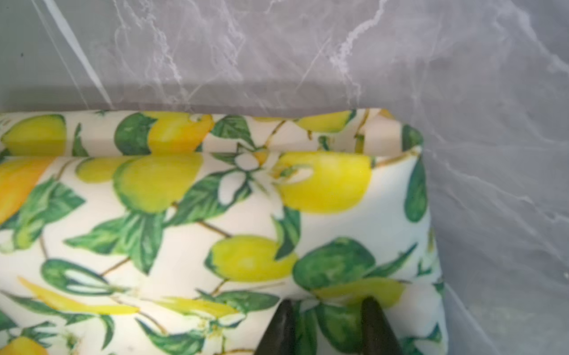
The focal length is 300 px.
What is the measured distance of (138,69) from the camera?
13.5 cm

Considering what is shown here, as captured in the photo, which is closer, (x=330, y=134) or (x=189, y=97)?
(x=330, y=134)

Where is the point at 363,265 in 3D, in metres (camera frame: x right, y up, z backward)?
(0.023, -0.023, -0.084)

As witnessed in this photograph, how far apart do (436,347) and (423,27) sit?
9.7cm

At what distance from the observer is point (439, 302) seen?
89 millimetres

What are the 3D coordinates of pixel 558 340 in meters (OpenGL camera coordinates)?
(0.084, -0.047, -0.086)

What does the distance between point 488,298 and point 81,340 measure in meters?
0.145

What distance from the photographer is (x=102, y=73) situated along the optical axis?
0.141 metres

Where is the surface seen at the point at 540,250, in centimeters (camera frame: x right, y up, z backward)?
(8.1, -2.2, -8.6)

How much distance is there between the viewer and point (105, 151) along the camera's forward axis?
11.7 centimetres

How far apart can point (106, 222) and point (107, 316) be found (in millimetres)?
47

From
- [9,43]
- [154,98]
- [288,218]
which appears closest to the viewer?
[288,218]

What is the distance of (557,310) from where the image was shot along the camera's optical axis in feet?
0.280

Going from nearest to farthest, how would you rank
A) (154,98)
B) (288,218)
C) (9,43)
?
(288,218) < (154,98) < (9,43)

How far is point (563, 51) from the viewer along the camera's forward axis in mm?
81

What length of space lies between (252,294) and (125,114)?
0.077m

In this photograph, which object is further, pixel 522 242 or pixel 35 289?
pixel 35 289

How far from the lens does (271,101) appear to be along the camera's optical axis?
11.5cm

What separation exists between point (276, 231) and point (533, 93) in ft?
0.299

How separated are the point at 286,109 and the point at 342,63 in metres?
0.026

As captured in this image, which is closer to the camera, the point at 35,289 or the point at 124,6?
the point at 35,289

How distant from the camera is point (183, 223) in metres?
0.088

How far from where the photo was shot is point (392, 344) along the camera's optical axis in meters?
0.075
